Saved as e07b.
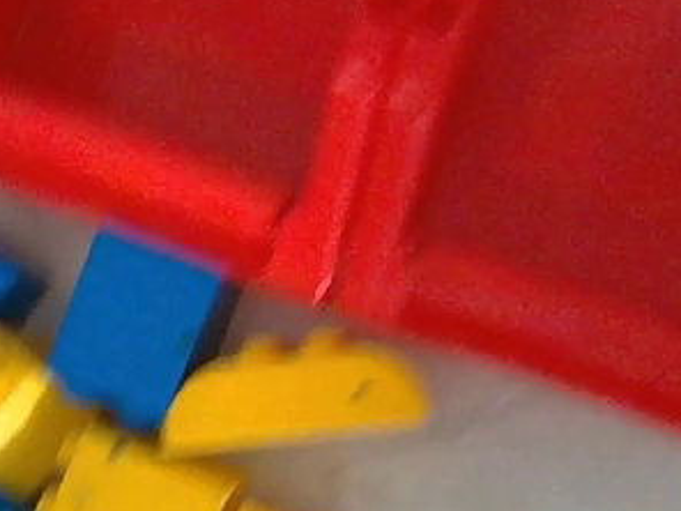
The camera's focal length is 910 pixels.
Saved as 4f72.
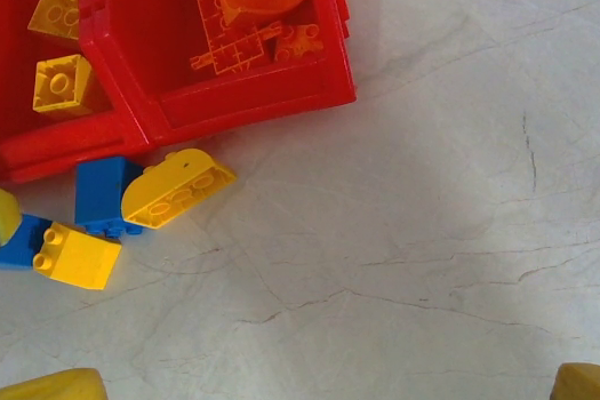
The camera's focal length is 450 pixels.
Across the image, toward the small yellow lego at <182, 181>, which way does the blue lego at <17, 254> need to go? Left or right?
right
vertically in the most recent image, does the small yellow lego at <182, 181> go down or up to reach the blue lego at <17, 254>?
down
